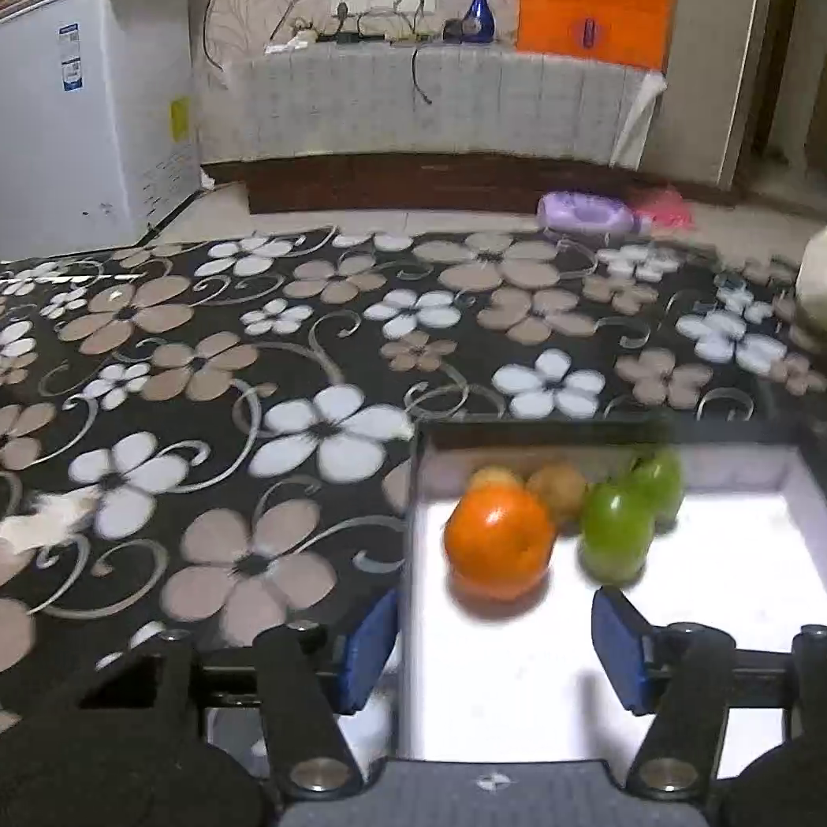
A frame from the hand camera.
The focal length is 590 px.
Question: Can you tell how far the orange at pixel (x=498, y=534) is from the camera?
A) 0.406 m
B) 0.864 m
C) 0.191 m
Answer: C

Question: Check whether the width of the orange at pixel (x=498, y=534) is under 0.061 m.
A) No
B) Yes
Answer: B

